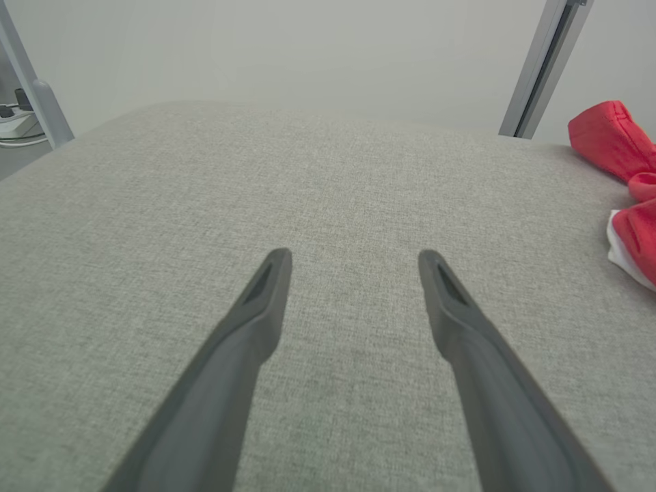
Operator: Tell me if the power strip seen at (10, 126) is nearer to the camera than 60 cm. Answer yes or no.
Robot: No.
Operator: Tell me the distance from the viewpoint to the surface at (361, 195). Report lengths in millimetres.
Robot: 232 mm.
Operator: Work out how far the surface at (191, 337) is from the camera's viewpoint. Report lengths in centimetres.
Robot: 15.7 cm.
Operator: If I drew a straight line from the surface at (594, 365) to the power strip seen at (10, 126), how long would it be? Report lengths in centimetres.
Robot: 154.9 cm.
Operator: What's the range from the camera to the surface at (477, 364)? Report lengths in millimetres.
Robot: 67 mm.
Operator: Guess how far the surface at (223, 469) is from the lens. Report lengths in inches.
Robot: 2.6 in.
